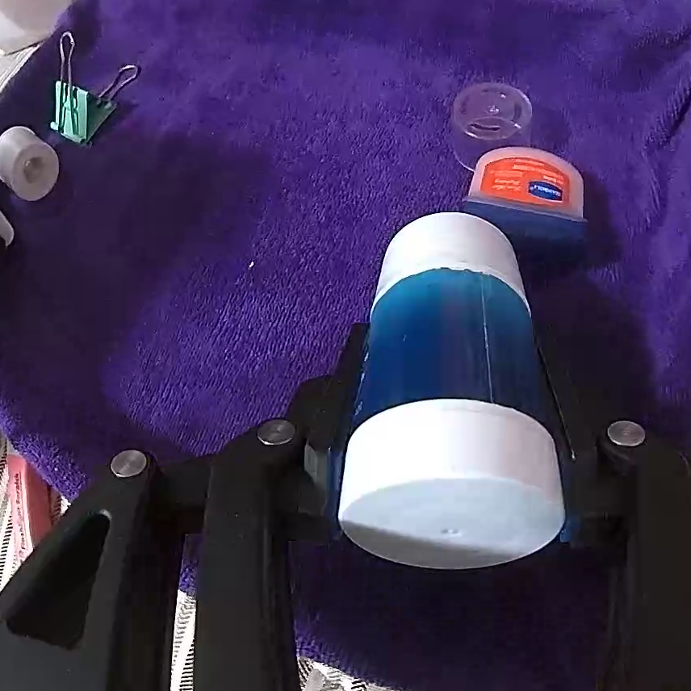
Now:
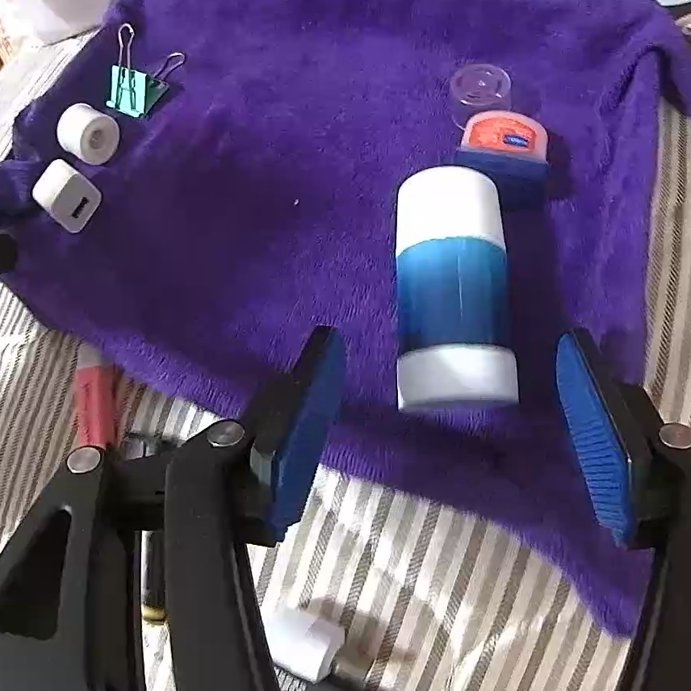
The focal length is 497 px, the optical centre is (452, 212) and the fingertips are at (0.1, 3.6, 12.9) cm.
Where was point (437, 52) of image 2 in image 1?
[433, 65]
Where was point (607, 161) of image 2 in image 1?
[656, 211]
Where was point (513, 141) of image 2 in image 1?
[541, 191]
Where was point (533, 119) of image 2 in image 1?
[563, 158]
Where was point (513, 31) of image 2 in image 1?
[531, 40]
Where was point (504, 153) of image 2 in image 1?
[530, 208]
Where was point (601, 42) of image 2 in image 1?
[646, 57]
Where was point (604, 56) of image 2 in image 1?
[650, 76]
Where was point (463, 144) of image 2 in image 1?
[473, 191]
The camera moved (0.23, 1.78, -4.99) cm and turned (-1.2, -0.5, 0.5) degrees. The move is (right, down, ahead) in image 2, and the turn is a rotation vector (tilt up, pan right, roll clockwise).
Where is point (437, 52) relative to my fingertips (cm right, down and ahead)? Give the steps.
Match in image 1: (433, 65)
Lens distortion: small
Without the rotation = (433, 65) rotated by (1.2, 0.5, -0.5) degrees = (436, 54)
Shift in y = 54 - 52 = 2 px, too small to triangulate
Estimated depth ≈ 23.9 cm
Right of the camera ≈ -0.8 cm
Down from the camera ≈ -8.0 cm
Offset = (right, down, depth) - fingertips = (-0.8, -8.0, 23.9) - (0.1, 3.6, 12.9) = (-0.9, -11.6, 11.0) cm
Would the fingertips close on that exact spot? no
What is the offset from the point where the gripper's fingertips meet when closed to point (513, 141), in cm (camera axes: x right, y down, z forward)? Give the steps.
Match in image 1: (541, 191)
Lens distortion: small
Without the rotation = (541, 191) rotated by (1.2, 0.5, -0.5) degrees = (545, 180)
Shift in y = 180 - 141 = 39 px
Pixels from centre = 180 - 212 = -32 px
Depth = (focal length * move down - pixels from centre * move ahead) / shift = (497 * 1.78 - (-32) * (-4.99)) / 39 = (884.66 - 159.68) / 39 = 724.98 / 39 = 18.6 cm
Right of the camera = (x - centre x) * depth / focal length = (513 - 452) * 18.6 / 497 = 2.3 cm
Down from the camera = (y - centre y) * depth / focal length = (141 - 212) * 18.6 / 497 = -2.7 cm
Offset = (right, down, depth) - fingertips = (2.3, -2.7, 18.6) - (0.1, 3.6, 12.9) = (2.2, -6.3, 5.7) cm
Would the fingertips close on that exact spot? no
